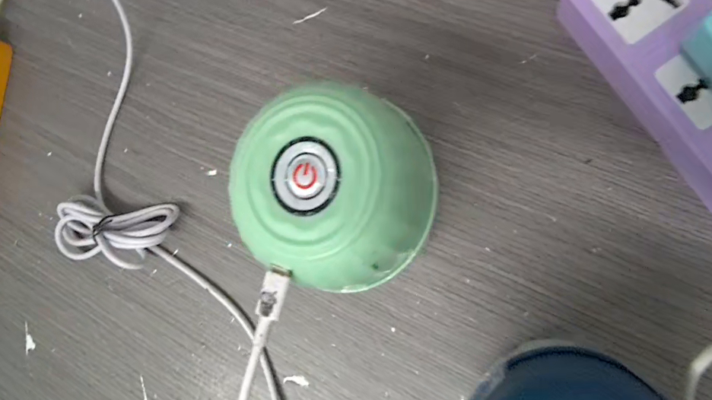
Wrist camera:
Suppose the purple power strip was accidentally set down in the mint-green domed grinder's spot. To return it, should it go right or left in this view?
right
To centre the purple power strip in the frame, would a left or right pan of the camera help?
right
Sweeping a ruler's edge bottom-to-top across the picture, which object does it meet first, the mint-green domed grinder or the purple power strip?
the mint-green domed grinder
